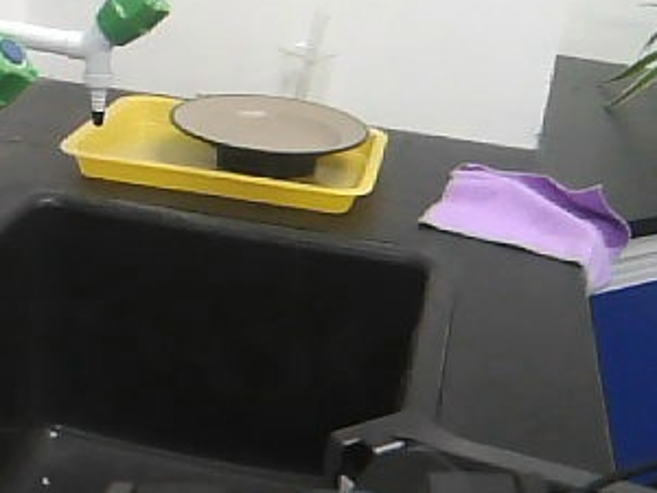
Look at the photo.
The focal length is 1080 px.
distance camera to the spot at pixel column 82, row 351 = 109.6 centimetres.
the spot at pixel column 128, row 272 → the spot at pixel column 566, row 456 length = 50.0 centimetres.
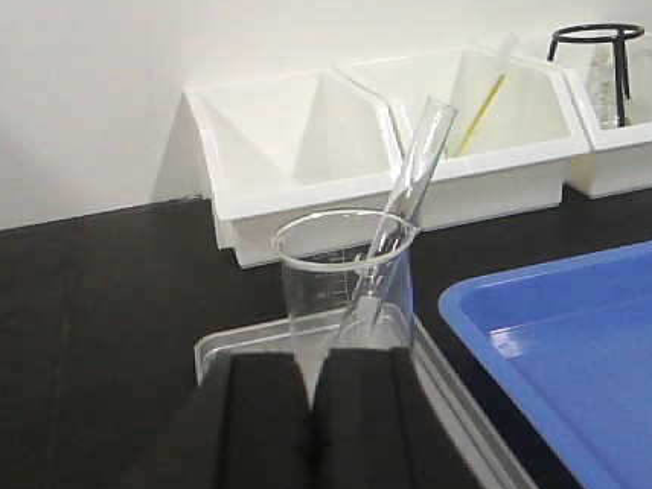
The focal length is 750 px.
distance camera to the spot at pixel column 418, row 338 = 47.9 centimetres.
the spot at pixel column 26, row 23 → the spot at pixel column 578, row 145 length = 50.4 centimetres.
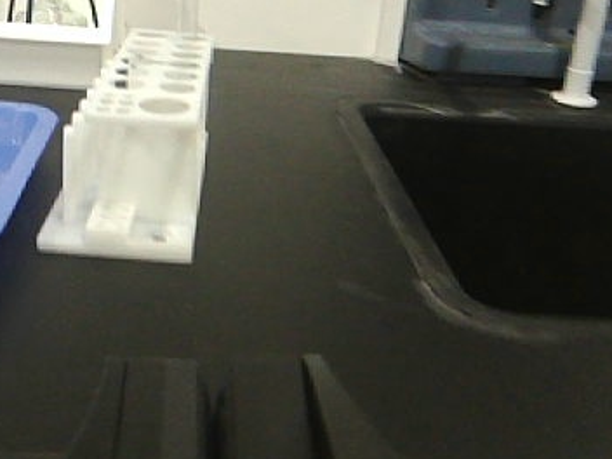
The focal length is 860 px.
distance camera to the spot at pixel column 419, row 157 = 92.0 centimetres.
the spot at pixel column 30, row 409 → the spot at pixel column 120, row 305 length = 10.1 centimetres.
